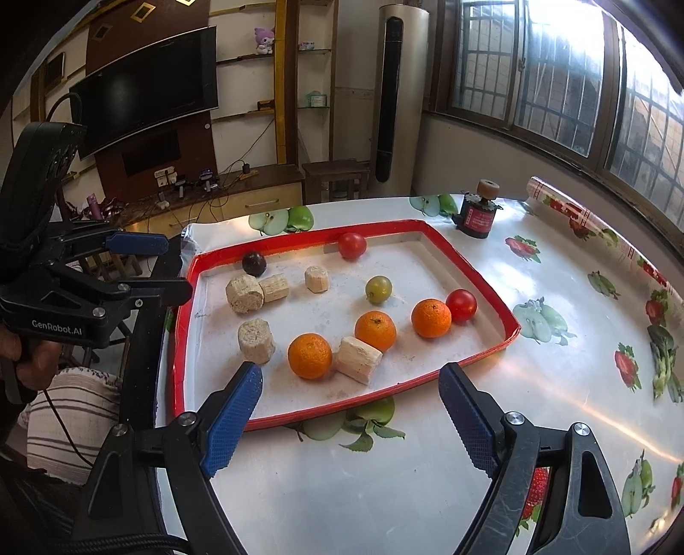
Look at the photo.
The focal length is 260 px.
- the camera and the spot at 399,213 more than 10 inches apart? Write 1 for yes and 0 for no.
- 1
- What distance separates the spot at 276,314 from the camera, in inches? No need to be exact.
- 10 inches
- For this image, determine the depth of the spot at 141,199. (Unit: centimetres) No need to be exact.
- 153 centimetres
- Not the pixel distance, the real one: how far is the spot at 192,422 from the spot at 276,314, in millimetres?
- 182 millimetres
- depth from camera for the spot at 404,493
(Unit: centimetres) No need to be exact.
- 14 centimetres
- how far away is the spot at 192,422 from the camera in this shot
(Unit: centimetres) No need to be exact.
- 7 centimetres
